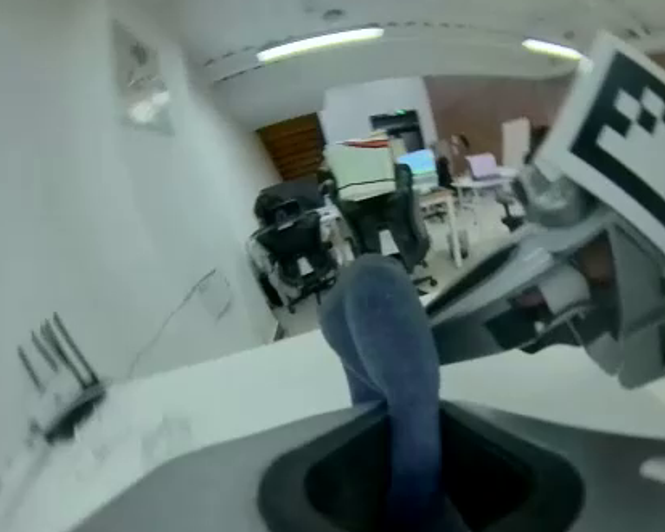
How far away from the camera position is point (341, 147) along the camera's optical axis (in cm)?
124.5

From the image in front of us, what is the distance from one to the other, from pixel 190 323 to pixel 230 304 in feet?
1.28

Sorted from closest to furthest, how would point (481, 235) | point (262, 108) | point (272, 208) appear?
point (272, 208)
point (481, 235)
point (262, 108)

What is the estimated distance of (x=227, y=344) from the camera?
47.77 inches

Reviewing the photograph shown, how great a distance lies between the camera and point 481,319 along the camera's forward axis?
9.5cm

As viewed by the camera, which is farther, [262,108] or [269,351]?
[262,108]

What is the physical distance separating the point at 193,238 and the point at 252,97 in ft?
9.48

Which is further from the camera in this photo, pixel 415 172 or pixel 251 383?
pixel 415 172

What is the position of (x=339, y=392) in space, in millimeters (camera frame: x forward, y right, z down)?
(297, 3, 166)

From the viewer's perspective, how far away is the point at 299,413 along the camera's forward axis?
0.938 ft

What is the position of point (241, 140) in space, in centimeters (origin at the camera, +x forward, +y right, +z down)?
(347.7, -140.1, -182.2)

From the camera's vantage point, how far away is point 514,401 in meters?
0.18

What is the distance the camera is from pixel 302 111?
12.960 ft

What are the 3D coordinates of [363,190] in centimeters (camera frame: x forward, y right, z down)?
(126.6, 15.5, -40.4)

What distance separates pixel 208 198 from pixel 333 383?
62.33 inches

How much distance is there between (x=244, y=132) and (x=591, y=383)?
462.4 centimetres

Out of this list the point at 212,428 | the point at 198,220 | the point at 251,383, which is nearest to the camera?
the point at 212,428

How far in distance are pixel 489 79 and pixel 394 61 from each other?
9.101 feet

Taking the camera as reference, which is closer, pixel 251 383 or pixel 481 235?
pixel 251 383

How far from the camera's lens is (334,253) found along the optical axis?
7.278 feet

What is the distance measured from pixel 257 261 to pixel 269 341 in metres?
0.96

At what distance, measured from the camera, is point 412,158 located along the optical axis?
86.79 inches

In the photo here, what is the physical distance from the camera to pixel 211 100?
2.57 meters
